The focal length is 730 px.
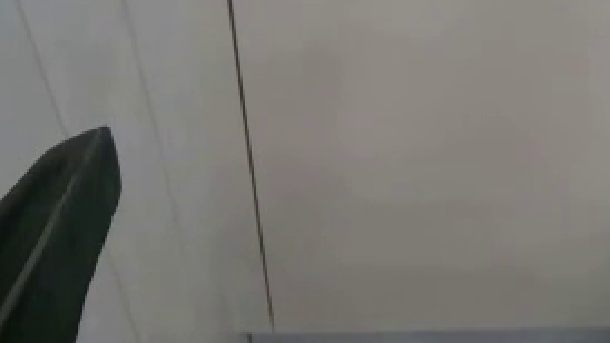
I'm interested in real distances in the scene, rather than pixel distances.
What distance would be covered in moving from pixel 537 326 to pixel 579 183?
0.229 meters

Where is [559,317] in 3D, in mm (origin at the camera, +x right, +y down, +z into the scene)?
(276, 158, 770)

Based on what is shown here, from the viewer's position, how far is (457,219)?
25.93 inches

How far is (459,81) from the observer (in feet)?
1.818

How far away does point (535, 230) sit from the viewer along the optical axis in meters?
0.661

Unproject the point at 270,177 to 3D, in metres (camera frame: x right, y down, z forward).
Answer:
(-0.030, 0.005, 0.639)

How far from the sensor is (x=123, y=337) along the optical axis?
0.380 m

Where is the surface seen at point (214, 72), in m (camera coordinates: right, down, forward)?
(-0.070, -0.078, 0.575)

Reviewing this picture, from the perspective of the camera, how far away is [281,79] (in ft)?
1.865

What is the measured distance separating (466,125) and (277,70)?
0.518ft

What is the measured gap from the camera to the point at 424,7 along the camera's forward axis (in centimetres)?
51.8

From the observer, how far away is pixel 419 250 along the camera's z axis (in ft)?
2.268

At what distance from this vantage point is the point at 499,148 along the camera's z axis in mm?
596

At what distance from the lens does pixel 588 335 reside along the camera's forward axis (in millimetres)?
808
